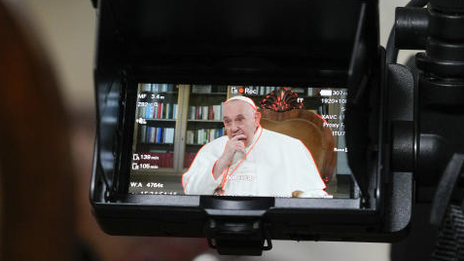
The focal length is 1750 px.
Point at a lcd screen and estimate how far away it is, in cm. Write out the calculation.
Position in the image: (239, 141)
Endpoints: (132, 137), (344, 145)
Size in the image = √((344 − 132)² + (145 − 137)²) = 212 px
Real size ≈ 7.4 cm
Distance from the camera = focal length × real size ÷ size in the image = 1750 × 7.4 ÷ 212 = 61.1 cm
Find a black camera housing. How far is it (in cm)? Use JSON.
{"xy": [235, 54], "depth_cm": 61.7}
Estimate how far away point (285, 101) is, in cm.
61.5
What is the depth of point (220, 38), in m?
0.617
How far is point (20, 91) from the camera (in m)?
0.722
